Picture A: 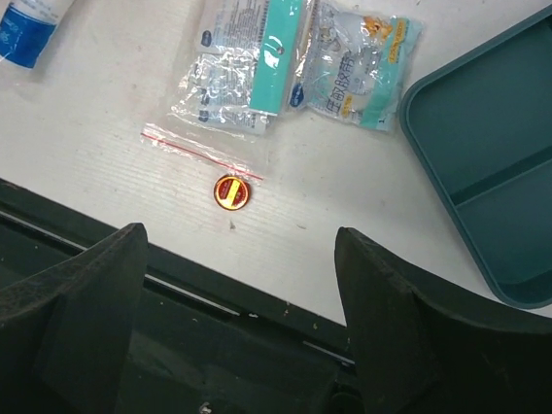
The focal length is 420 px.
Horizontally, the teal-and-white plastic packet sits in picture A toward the right.
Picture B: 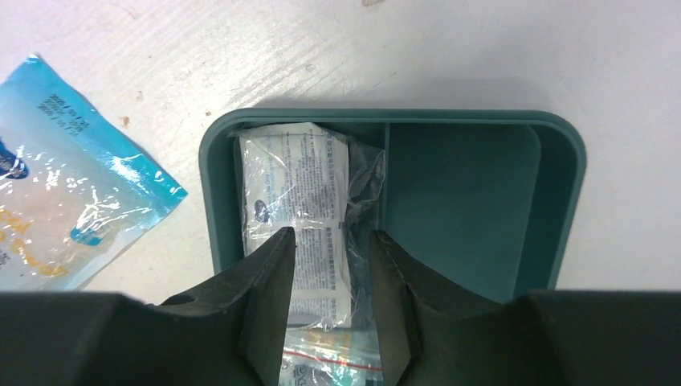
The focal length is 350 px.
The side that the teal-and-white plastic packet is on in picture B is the left.
